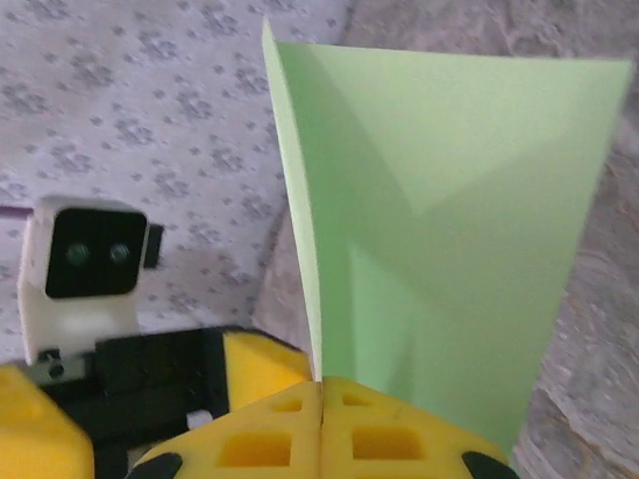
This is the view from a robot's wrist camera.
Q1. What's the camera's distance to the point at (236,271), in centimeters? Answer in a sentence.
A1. The z-distance from the camera to the point at (236,271) is 70.6 centimeters.

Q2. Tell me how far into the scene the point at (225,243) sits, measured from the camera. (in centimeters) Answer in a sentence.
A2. In this image, the depth of the point at (225,243) is roughly 68.5 centimeters.

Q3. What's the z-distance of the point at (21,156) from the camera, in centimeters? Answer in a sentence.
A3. Relative to the camera, the point at (21,156) sits at a depth of 55.8 centimeters.

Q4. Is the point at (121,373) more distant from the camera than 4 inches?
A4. yes

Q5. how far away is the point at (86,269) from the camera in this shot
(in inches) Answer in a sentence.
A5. The point at (86,269) appears at a camera distance of 7.7 inches.

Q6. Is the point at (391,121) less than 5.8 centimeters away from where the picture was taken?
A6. no

